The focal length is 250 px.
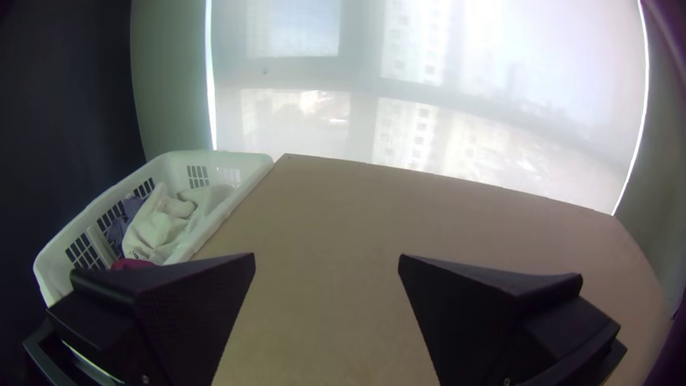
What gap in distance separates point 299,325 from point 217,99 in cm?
84.9

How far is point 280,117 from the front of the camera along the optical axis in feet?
2.588

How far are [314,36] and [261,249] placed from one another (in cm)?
63.1

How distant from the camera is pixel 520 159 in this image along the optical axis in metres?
0.650

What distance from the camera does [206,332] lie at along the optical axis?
0.204 ft

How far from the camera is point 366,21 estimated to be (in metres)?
0.573

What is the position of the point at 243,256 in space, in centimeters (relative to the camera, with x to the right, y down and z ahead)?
(-3.3, 2.3, 9.2)

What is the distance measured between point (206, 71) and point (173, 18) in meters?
0.326

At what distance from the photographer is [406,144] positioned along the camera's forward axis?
2.445 feet

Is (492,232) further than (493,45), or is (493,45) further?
(493,45)

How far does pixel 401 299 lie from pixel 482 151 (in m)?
0.658

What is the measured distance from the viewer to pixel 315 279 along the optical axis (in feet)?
0.945

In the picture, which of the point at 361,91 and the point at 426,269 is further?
the point at 361,91

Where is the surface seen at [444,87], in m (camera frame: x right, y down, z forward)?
(0.355, -0.329, 0.622)

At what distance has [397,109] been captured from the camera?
696 millimetres

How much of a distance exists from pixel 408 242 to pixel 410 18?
62.2cm

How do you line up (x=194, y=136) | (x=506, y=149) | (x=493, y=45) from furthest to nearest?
(x=194, y=136), (x=506, y=149), (x=493, y=45)

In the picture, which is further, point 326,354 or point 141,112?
point 141,112

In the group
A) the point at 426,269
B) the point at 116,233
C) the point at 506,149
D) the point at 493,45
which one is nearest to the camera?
the point at 426,269

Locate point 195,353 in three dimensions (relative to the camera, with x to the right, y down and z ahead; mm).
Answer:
(-39, 47, 55)

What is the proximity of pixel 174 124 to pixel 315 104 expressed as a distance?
0.668 m

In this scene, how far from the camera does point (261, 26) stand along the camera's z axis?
63.2 centimetres

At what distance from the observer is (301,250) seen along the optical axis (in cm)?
32.9
